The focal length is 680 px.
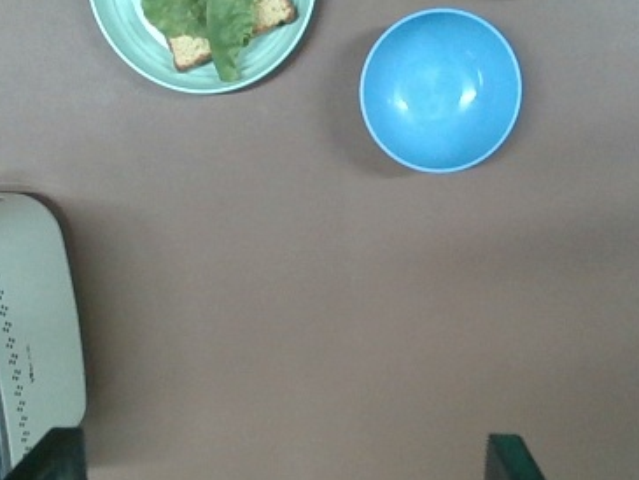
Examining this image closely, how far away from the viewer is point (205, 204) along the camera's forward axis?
64.3 cm

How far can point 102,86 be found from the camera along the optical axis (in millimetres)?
620

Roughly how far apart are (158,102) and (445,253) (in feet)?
0.99

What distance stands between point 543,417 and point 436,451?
11.2 centimetres

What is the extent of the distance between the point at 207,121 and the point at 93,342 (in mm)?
249

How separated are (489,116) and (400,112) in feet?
0.26

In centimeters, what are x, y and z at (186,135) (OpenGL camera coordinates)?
(-12.3, 9.7, -62.8)

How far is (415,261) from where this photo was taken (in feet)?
2.13

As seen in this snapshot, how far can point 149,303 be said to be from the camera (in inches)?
26.30

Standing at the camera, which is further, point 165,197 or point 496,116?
point 165,197

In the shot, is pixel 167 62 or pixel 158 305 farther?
pixel 158 305

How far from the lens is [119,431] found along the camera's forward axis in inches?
27.62

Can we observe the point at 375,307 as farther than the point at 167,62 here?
Yes

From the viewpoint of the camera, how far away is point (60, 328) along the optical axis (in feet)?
2.01

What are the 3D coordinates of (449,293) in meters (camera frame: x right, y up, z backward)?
(0.125, -0.051, -0.655)

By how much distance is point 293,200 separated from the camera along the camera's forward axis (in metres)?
0.64

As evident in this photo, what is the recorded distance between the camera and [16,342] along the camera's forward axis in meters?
0.54

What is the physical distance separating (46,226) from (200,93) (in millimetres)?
184

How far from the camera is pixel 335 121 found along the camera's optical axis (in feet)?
2.04

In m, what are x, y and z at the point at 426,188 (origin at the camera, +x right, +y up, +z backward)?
(0.100, 0.049, -0.633)

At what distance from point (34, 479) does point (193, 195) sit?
0.52 m
